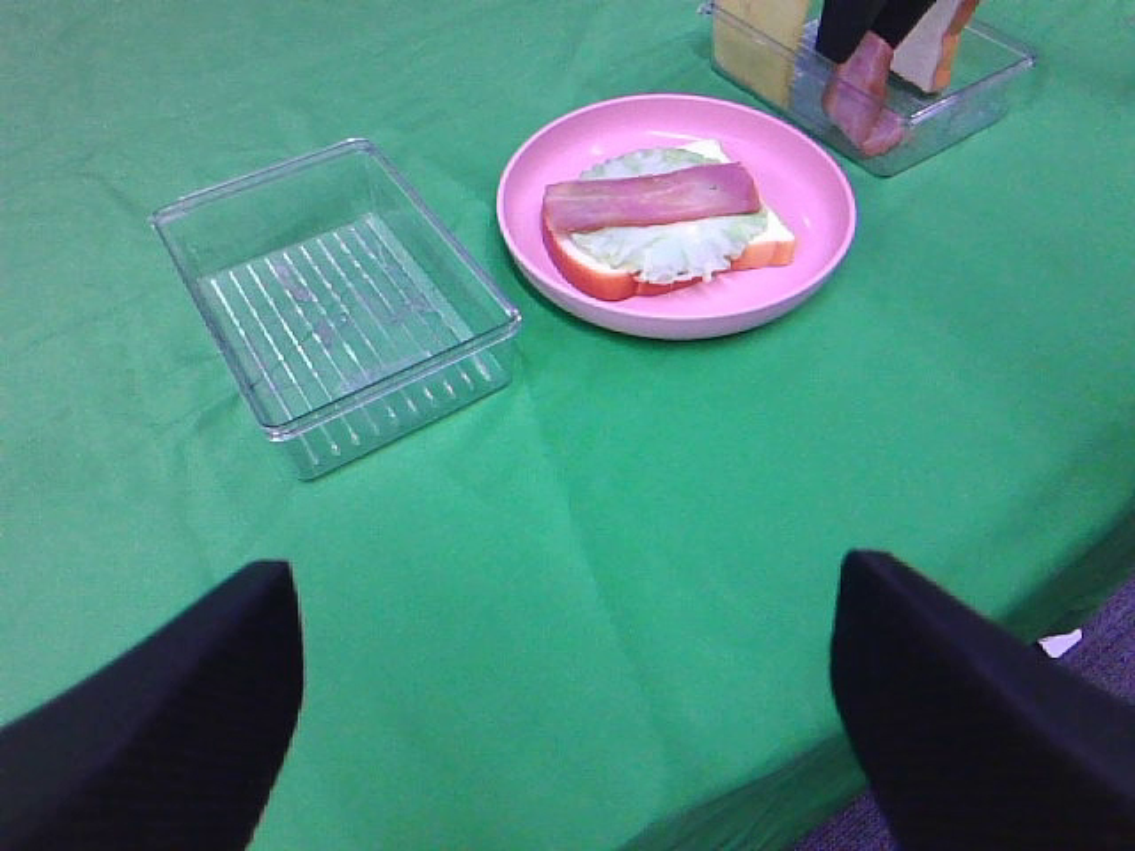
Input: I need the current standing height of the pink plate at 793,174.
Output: 1.3 in
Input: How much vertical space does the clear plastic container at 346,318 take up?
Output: 2.0 in
